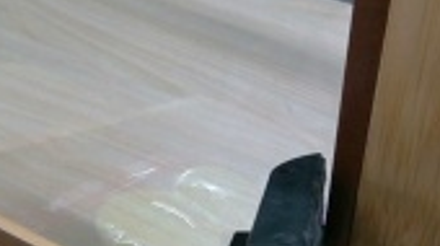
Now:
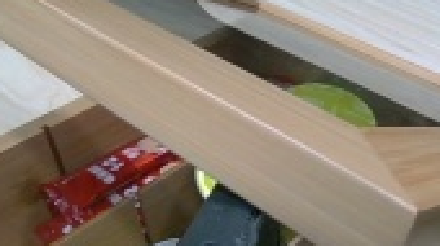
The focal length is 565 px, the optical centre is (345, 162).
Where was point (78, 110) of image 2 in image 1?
out of view
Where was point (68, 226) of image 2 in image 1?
out of view
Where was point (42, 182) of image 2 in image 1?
out of view
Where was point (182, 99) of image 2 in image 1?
out of view
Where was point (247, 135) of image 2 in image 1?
out of view
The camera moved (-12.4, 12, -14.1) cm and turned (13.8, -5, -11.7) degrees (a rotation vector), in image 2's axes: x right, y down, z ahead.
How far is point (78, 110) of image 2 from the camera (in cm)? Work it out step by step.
In image 1: out of view, so can't triangulate
Estimated depth ~ 28.1 cm
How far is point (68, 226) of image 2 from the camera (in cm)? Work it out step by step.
In image 1: out of view, so can't triangulate
Estimated depth ~ 27.4 cm
